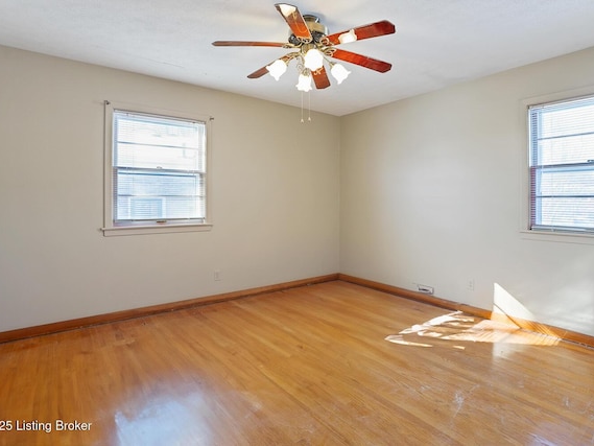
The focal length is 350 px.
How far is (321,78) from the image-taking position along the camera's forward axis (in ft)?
9.24

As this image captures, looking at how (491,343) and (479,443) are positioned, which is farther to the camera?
(491,343)

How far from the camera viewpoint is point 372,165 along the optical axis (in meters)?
5.02

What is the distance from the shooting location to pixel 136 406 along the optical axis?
2180mm

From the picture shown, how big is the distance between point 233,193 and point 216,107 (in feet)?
3.54

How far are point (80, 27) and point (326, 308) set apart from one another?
3.53m

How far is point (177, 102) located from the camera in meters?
4.01

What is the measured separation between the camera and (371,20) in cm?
258

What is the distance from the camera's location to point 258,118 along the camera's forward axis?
465 centimetres

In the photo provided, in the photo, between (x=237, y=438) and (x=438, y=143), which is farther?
(x=438, y=143)

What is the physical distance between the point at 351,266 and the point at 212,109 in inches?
120

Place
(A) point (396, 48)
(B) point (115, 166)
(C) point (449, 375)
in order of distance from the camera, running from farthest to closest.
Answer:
(B) point (115, 166), (A) point (396, 48), (C) point (449, 375)

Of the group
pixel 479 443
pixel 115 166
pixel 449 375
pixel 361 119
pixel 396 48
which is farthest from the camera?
pixel 361 119

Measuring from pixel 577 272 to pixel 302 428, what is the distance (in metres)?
2.81

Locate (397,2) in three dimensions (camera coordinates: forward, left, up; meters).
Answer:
(2.35, -0.68, 1.50)

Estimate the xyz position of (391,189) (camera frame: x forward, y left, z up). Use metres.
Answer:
(4.77, -1.32, 0.46)

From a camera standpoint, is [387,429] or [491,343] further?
[491,343]

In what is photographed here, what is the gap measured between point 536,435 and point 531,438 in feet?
0.15

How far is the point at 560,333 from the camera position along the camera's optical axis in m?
3.14

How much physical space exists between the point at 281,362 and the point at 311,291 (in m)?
2.16

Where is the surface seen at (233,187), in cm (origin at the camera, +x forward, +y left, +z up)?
(448, 81, 45)

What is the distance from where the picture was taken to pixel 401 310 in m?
4.01

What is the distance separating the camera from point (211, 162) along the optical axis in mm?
4275
